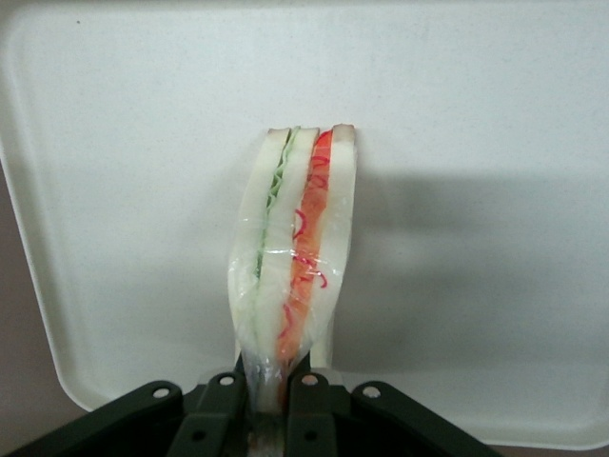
I'm about to grab the wrapped sandwich @ [290, 258]. How wide is it?
A) 3.0 centimetres
B) 2.0 centimetres
C) 4.4 centimetres
Answer:
C
Need the closer of the tray @ [495, 114] and the wrapped sandwich @ [290, 258] to the camera.
A) the tray
B) the wrapped sandwich
Answer:
B
